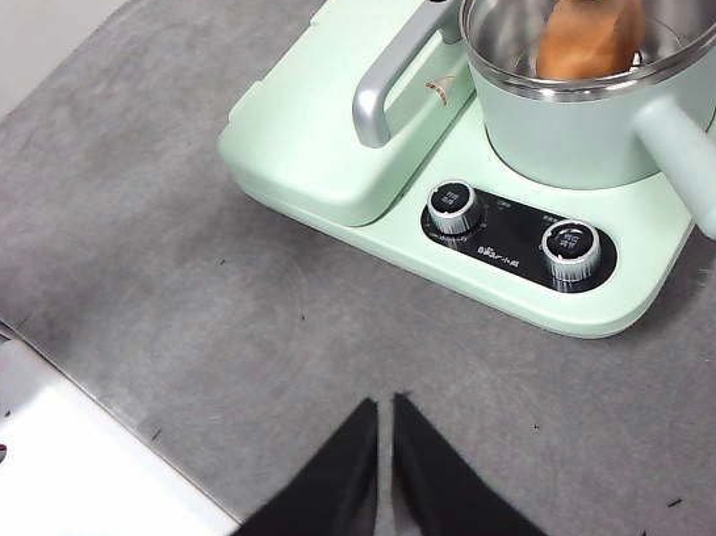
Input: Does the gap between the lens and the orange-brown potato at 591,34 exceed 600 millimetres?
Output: no
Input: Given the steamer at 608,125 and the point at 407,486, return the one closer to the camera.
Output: the point at 407,486
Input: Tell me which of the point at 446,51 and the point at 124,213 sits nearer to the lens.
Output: the point at 446,51
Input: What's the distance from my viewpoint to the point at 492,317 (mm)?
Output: 420 millimetres
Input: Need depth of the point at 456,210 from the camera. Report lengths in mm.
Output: 389 millimetres
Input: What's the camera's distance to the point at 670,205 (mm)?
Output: 359 millimetres
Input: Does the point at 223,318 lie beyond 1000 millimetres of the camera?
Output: no
